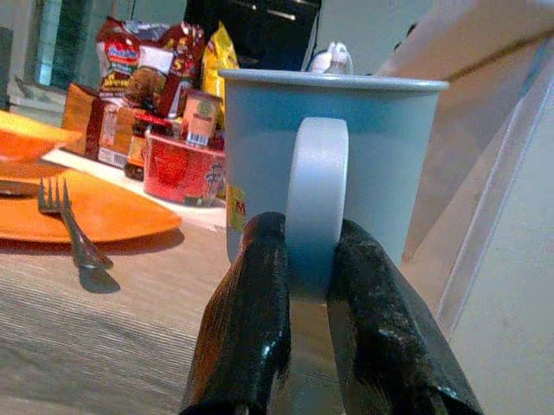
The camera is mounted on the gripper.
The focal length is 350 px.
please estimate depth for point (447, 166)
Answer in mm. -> 232
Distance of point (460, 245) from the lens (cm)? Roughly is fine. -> 19
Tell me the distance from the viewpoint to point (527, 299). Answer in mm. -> 181
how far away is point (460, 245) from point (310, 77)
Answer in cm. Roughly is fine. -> 14
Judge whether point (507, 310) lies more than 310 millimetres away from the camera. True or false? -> false
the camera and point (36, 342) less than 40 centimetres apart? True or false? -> true
